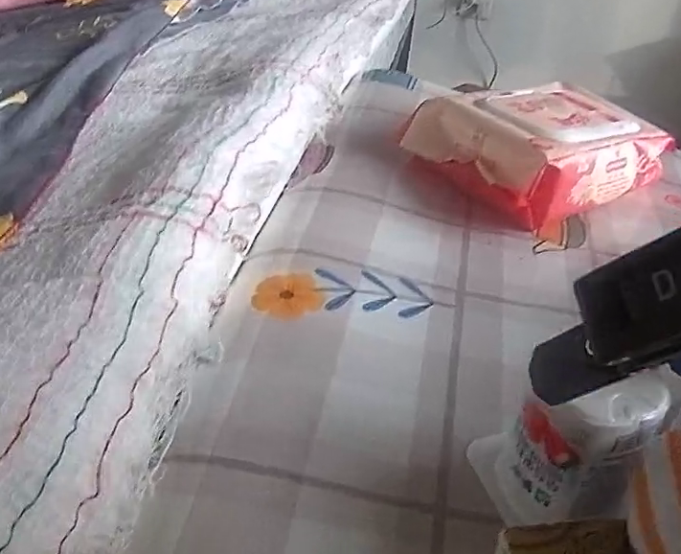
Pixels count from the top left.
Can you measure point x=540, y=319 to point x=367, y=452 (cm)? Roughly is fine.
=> My estimate is 13 cm.
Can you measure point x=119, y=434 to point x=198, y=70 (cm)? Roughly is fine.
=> My estimate is 39 cm.
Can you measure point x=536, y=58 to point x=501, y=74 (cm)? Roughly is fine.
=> My estimate is 11 cm.
